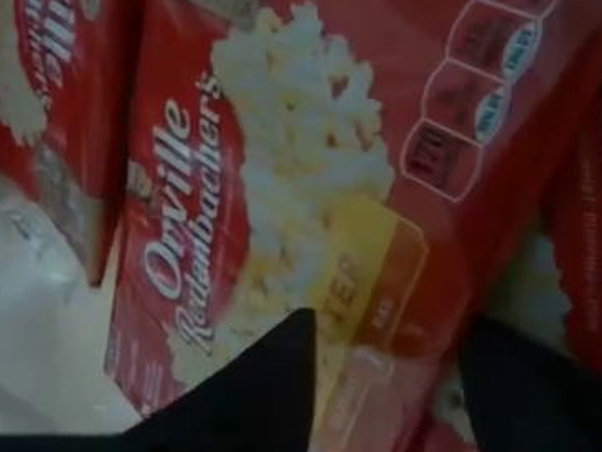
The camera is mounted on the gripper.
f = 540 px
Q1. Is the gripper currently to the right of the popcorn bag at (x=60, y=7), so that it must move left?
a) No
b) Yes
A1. b

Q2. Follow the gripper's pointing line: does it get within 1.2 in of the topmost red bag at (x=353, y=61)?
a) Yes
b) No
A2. b

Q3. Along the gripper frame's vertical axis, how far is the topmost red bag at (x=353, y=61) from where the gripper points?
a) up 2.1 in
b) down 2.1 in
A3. a

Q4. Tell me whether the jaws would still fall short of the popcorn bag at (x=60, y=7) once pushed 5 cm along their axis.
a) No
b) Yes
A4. b

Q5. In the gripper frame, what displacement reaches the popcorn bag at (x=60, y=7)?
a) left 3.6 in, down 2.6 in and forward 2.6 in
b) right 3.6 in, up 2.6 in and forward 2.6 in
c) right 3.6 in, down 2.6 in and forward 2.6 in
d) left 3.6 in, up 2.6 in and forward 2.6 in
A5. d

